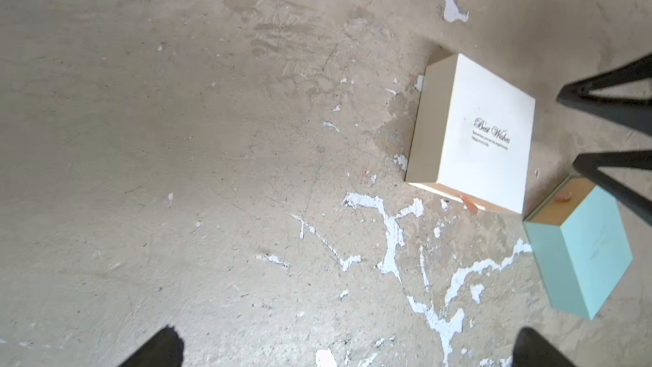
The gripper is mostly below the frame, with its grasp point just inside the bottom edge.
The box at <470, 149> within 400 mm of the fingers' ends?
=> Yes
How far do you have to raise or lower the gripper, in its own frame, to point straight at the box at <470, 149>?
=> 21 mm down
